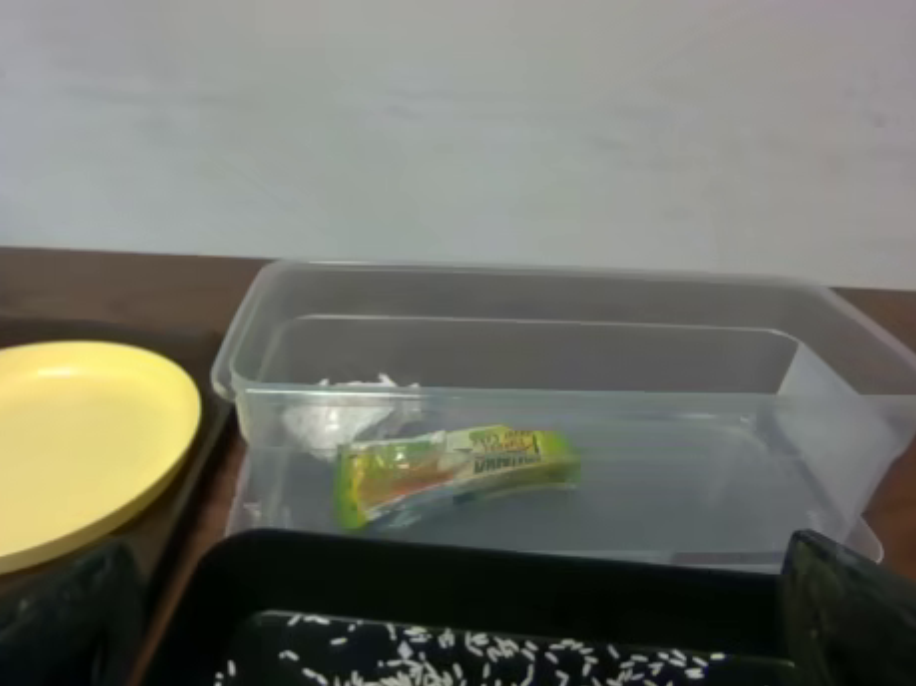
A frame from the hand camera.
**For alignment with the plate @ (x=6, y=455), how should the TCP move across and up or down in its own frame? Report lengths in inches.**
Left: 9.5 inches; down: 4.9 inches

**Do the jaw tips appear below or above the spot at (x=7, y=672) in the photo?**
Above

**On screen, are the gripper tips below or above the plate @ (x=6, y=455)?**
Below

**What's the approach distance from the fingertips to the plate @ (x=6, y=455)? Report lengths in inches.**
8.7 inches

